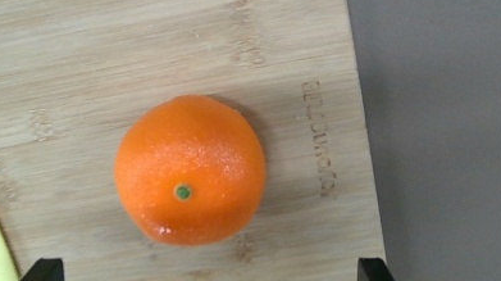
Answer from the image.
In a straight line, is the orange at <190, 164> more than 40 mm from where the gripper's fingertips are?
yes
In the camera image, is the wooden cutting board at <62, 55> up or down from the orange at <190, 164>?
up
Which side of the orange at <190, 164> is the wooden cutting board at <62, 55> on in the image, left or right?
left
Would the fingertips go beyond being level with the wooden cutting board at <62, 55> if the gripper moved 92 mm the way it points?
no
